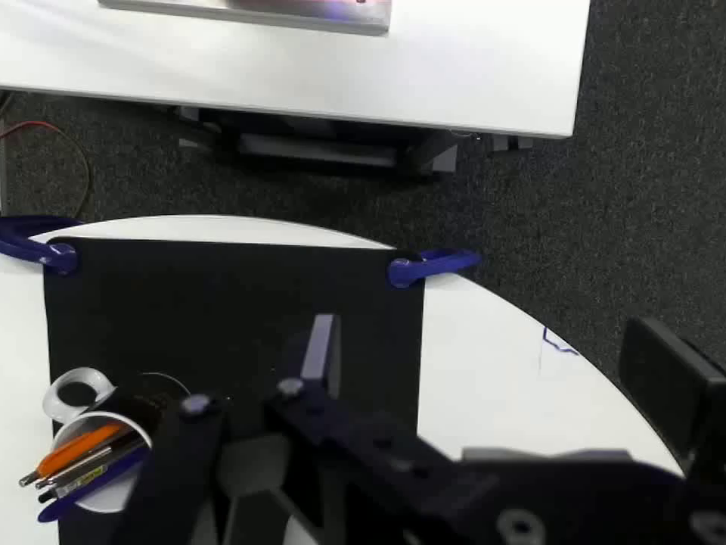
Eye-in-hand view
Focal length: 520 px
Q: Which one is closer to the lens, the point at (97, 149) or the point at (1, 390), in this image?
A: point at (1, 390)
Q: Next, the distance between the point at (97, 149) and the point at (1, 390). (Unit: metres) No need to be exact. Just the number.
A: 0.8
Q: What distance separates the point at (34, 137) from the point at (66, 169)? (Unit: metres) No need to be exact. Just the number.
A: 0.1
